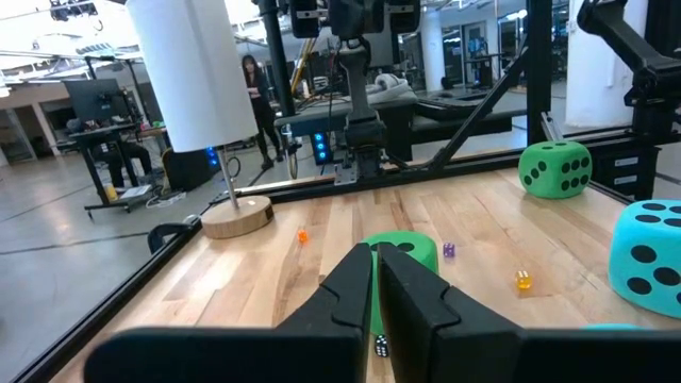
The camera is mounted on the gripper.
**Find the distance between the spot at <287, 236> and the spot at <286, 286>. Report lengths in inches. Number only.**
6.2

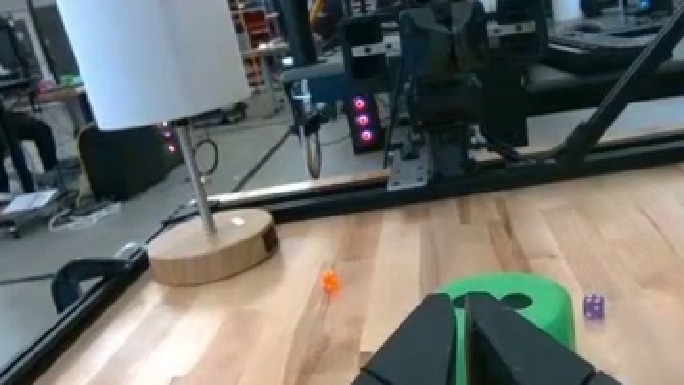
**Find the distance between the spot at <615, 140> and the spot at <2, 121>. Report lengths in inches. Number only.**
171.4

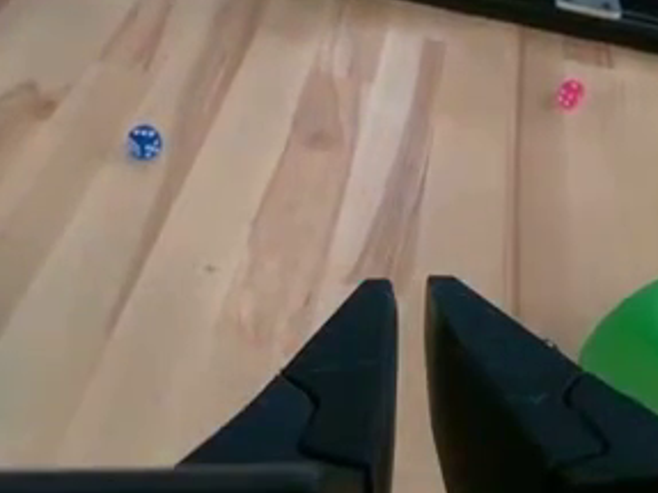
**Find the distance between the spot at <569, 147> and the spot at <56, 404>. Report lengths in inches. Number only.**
13.1

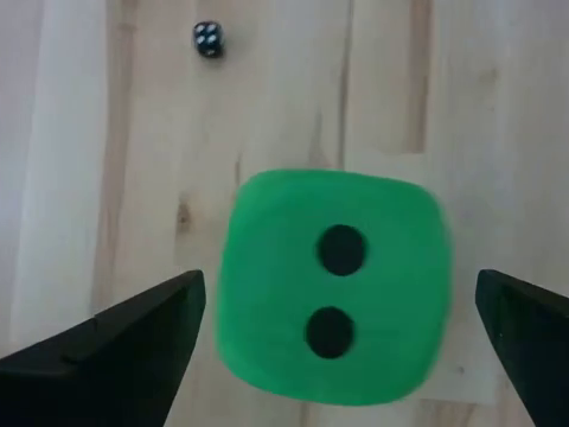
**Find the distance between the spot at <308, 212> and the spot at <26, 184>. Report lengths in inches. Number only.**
7.0

